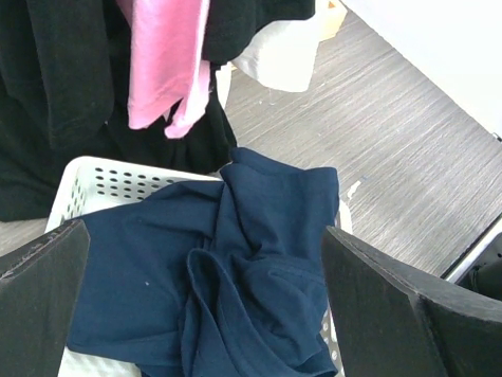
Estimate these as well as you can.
Prompt: Suppose the picture is rotated 270 degrees clockwise. Is the white basket at (x=98, y=179) then in the bottom or top half?
Response: Bottom.

Prompt: The white basket at (x=98, y=179) gets reached by a sideways scan starting at the image centre if the scan goes which way, left or right?
Response: Left.

